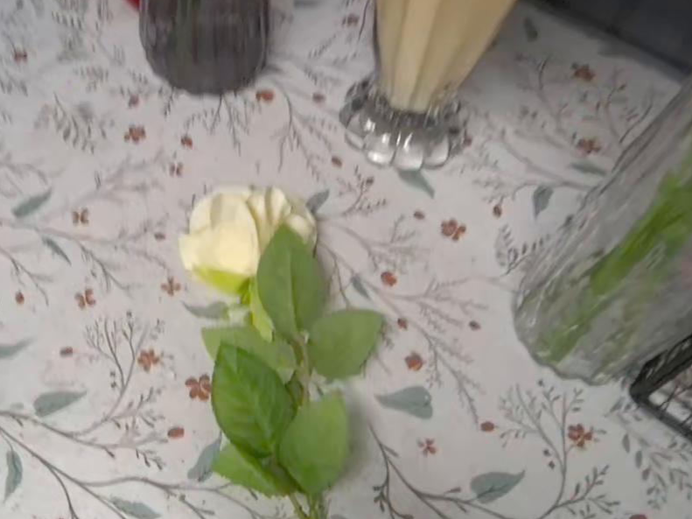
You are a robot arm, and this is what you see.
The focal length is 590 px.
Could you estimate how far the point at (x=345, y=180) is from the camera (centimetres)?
43.7
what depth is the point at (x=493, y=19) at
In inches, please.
14.1
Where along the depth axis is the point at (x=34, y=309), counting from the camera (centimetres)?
33.7
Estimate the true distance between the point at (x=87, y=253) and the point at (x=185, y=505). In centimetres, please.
17.0
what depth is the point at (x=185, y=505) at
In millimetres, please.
293
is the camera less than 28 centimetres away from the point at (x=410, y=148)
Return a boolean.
False
